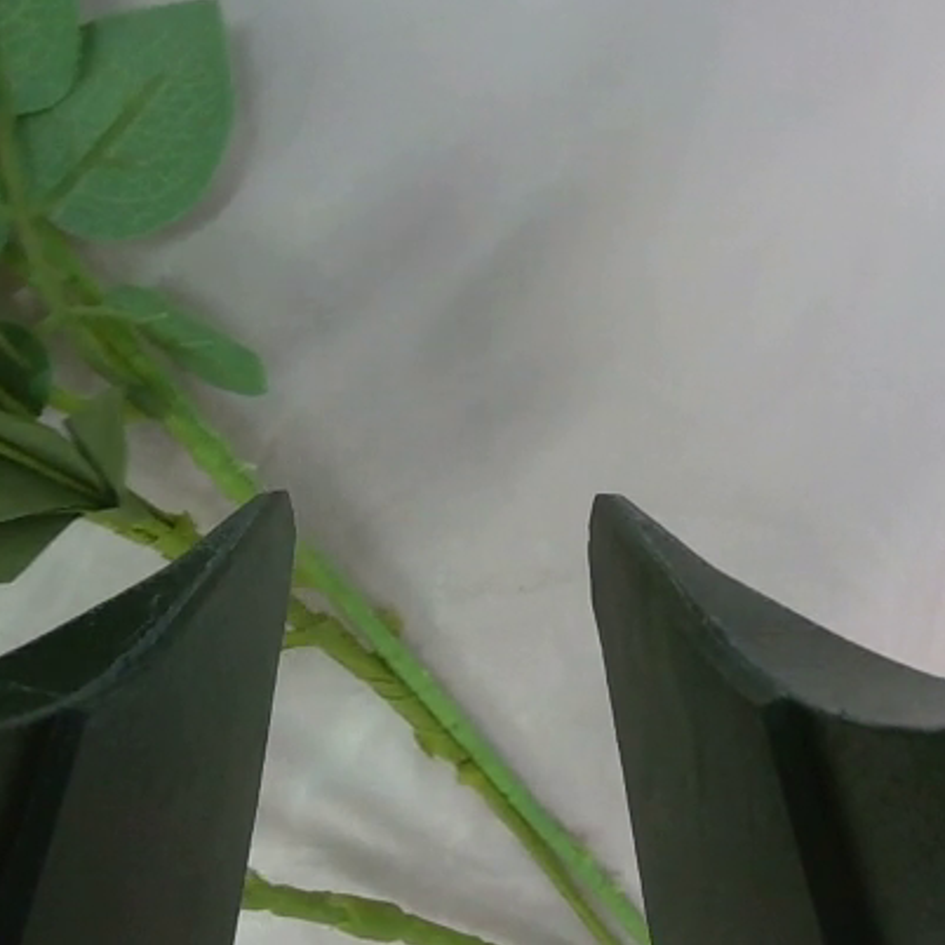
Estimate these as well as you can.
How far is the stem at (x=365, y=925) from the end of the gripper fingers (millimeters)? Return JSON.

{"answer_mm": 118}

